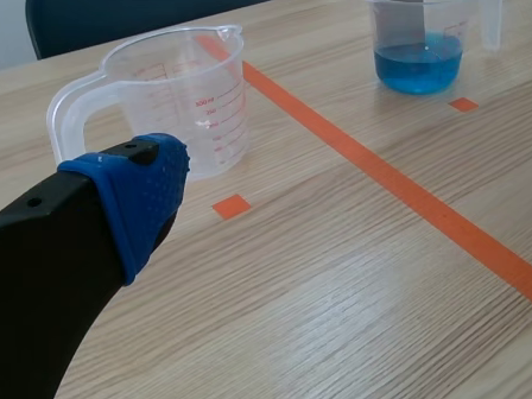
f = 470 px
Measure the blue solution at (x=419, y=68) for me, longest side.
Probably 7.3 cm.
